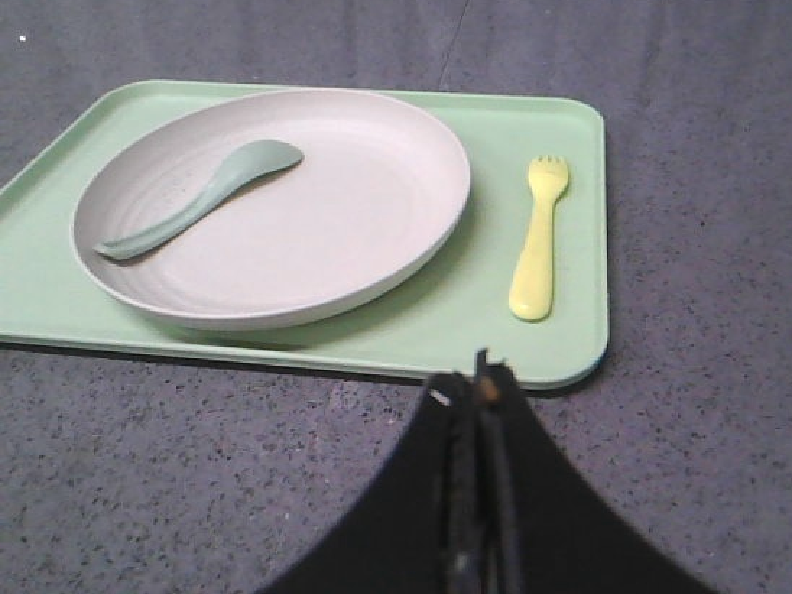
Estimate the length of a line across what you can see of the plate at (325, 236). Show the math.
Actual span ≈ 21.6 cm
Opposite edges: (73, 238), (469, 182)
Span in the image = √((469 - 73)² + (238 - 182)²) = 400 px
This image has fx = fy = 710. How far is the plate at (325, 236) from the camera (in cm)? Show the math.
Depth = focal length × actual span / span in the image = 710 × 21.6 / 400 = 38.3 cm
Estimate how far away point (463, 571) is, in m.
0.075
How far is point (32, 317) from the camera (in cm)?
37.5
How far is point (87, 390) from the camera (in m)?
0.338
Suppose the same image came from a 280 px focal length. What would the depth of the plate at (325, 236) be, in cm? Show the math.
Depth = focal length × actual span / span in the image = 280 × 21.6 / 400 = 15.1 cm
